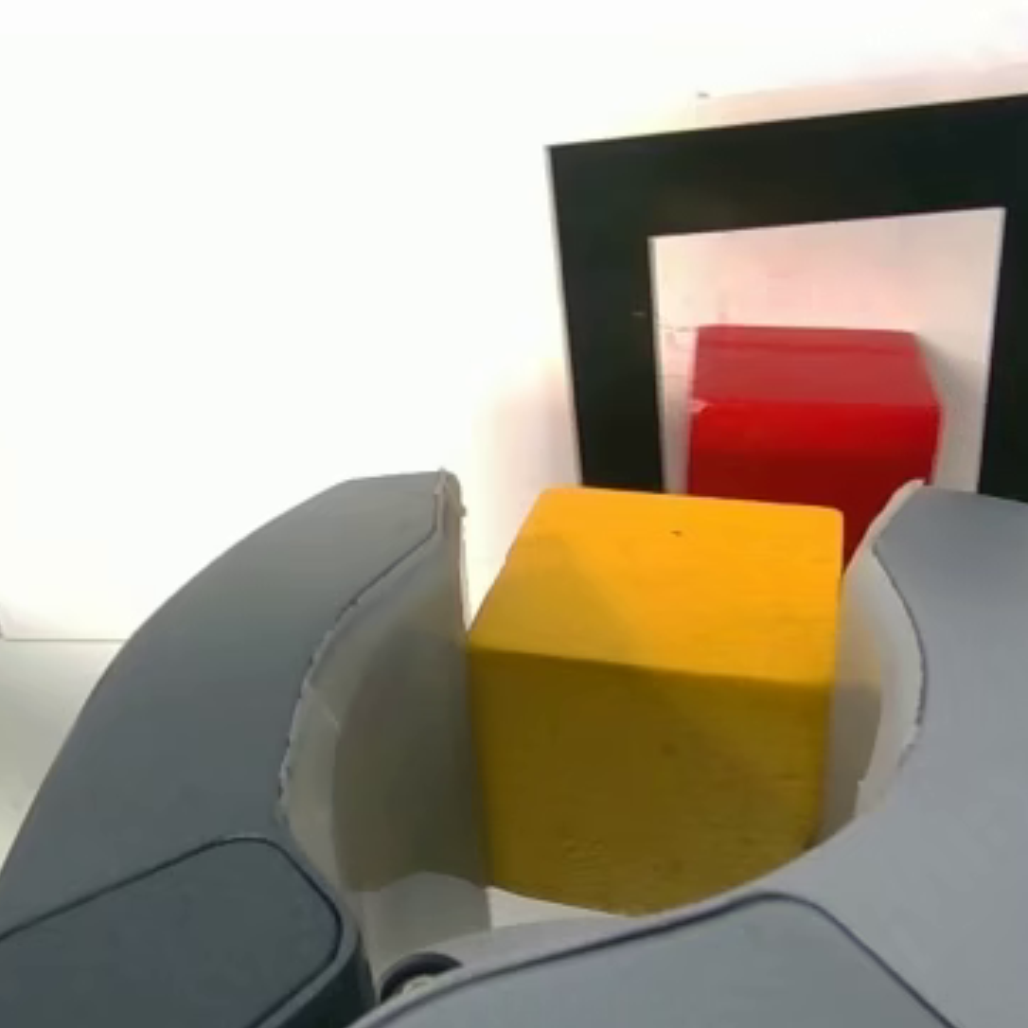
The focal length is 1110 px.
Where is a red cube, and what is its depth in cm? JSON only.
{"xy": [807, 416], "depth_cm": 18.0}
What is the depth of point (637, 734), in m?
0.12
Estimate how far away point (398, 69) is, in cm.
20.1
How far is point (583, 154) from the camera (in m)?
0.20
